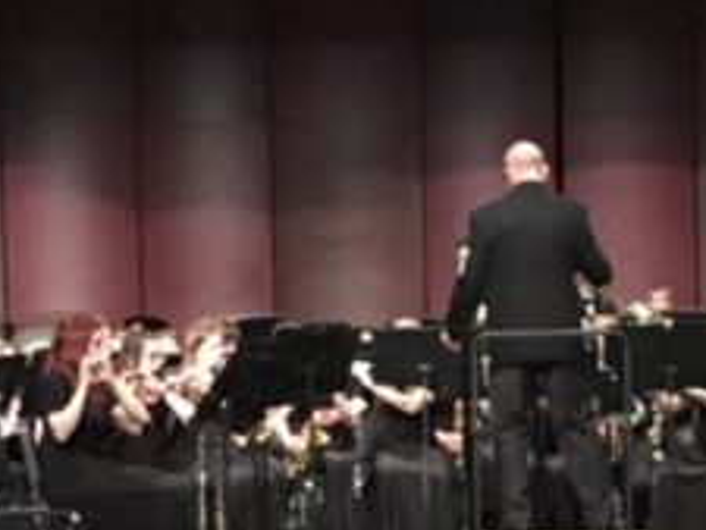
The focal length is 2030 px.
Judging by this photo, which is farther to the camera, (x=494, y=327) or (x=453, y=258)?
(x=453, y=258)

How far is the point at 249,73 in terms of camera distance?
13965 millimetres

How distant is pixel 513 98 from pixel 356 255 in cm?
152

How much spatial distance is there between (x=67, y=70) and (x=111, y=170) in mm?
740

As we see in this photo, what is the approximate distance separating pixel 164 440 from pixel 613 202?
687 centimetres

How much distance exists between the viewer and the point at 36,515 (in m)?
7.34

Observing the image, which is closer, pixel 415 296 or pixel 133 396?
pixel 133 396

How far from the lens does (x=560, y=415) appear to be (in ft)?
23.0

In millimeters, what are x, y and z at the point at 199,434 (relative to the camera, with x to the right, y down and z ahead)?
(-560, 624, 7525)

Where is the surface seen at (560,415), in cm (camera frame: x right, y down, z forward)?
(72, 52, 700)

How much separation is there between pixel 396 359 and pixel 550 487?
2.97 ft

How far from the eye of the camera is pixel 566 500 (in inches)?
307

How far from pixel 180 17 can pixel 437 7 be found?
5.76ft

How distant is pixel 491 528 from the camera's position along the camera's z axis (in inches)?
316

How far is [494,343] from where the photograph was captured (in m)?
6.81

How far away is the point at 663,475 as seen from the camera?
299 inches

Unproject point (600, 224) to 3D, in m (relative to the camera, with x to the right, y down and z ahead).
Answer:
(1.70, -0.28, 13.83)

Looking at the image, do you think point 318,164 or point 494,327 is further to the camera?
point 318,164

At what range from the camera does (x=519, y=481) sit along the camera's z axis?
23.0 ft

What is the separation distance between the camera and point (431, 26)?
13.8 meters

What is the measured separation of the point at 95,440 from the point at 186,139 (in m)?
6.98
